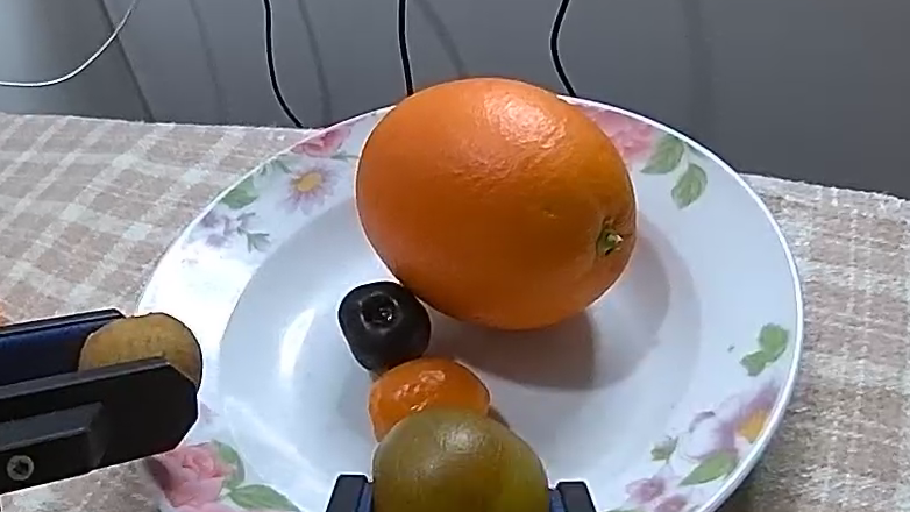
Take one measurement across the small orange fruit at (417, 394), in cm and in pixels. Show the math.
Physical span ≈ 2.7 cm
Edges: (368, 407), (478, 379)
Span in pixels = √((478 − 368)² + (407 − 379)²) = 114 px
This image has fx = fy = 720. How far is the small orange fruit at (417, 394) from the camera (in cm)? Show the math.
Depth = focal length × physical span / span in pixels = 720 × 2.7 / 114 = 17.1 cm
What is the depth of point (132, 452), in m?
0.126
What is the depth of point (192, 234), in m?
0.213
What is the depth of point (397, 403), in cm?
16.8
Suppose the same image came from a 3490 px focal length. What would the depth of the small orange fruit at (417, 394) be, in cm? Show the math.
Depth = focal length × physical span / span in pixels = 3490 × 2.7 / 114 = 82.7 cm
